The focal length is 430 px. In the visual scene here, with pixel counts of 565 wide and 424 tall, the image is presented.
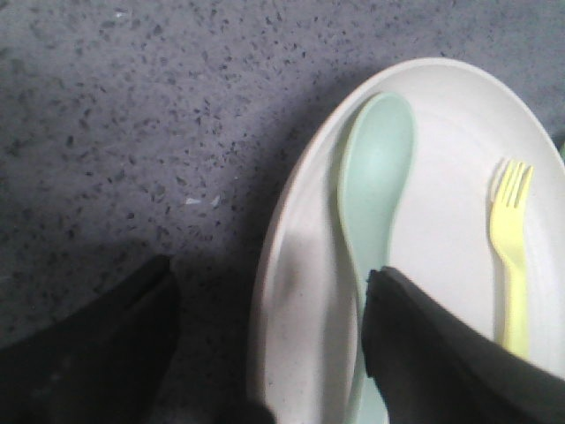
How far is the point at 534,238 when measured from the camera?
26.0cm

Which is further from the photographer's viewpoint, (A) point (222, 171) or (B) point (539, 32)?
(B) point (539, 32)

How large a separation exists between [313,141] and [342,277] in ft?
0.213

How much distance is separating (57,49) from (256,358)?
4.02 inches

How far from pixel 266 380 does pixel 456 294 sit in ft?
0.372

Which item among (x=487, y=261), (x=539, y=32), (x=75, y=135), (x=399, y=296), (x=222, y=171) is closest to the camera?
(x=399, y=296)

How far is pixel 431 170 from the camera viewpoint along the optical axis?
0.206 metres

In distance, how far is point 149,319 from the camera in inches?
3.78

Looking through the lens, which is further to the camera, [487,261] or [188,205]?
[487,261]

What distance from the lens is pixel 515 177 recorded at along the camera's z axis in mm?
230

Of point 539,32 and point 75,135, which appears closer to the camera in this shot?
point 75,135

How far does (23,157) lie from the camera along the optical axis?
0.115 metres

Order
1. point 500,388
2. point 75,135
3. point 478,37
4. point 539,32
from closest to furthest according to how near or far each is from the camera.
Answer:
point 500,388 < point 75,135 < point 478,37 < point 539,32

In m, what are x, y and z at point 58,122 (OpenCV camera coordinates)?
(-0.063, -0.019, 0.122)

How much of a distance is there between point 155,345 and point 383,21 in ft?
0.578

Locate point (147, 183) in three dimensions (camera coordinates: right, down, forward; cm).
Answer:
(-4.2, -0.3, 13.3)

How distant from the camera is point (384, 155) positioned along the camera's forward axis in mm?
164

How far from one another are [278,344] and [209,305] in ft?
0.099

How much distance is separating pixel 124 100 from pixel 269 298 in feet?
0.243

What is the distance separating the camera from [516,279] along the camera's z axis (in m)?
0.224

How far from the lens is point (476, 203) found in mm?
227

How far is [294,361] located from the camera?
154 mm

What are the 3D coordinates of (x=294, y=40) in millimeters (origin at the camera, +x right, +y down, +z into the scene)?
(5, -61, 175)
